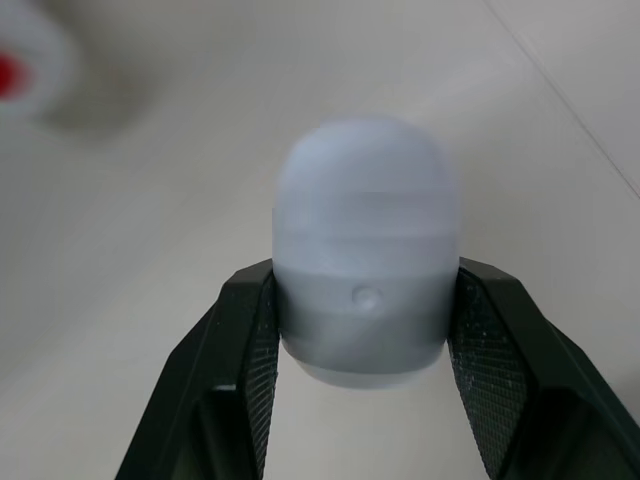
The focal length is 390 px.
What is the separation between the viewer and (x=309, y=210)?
0.077 metres

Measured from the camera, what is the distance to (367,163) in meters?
0.076

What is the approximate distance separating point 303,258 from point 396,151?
28 millimetres

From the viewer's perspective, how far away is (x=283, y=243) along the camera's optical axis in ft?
0.265

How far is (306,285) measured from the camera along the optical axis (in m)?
0.080

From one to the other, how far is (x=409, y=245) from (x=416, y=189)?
0.036ft

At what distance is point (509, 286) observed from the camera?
72 millimetres

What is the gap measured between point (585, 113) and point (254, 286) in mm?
150

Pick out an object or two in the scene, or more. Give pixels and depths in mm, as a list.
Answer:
- translucent white lid (364, 250): 76 mm

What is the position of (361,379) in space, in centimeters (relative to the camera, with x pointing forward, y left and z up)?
(8.0, -0.8, -2.8)

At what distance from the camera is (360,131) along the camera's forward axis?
3.11 inches

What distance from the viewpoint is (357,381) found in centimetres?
8.0

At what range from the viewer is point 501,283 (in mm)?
72

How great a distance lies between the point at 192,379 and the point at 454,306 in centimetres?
5.4

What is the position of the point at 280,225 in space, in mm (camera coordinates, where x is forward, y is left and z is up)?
(81, 9, 3)
